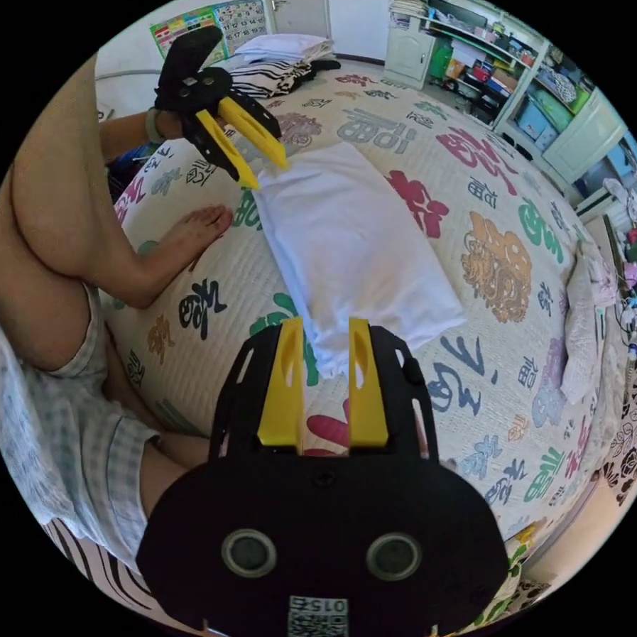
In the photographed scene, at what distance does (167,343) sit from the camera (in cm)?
23.6

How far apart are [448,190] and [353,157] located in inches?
6.16

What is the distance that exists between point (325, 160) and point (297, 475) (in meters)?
0.344

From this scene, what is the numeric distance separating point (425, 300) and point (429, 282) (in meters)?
0.024

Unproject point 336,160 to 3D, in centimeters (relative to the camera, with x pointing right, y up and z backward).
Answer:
(2.4, 23.6, -24.5)

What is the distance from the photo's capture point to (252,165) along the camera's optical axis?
0.259 metres

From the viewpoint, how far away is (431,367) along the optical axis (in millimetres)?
200

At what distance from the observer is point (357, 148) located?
0.250 meters

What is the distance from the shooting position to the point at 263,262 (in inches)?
9.01

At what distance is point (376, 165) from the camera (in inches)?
9.54

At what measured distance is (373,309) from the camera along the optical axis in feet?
0.682

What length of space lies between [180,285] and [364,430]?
0.295 metres

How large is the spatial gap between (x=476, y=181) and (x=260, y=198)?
0.366 meters

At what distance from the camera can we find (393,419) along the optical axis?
2.42 inches

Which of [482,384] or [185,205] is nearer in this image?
[482,384]

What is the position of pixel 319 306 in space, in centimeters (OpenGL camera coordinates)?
(0.1, 1.3, -21.0)

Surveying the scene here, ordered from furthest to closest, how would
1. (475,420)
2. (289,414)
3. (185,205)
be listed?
(185,205), (475,420), (289,414)

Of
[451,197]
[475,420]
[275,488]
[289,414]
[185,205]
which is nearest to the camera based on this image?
[275,488]

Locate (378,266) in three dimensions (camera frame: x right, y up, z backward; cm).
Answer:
(6.8, 6.0, -21.7)

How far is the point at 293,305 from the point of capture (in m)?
0.218

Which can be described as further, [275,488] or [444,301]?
[444,301]

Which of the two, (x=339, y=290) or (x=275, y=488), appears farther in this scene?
(x=339, y=290)
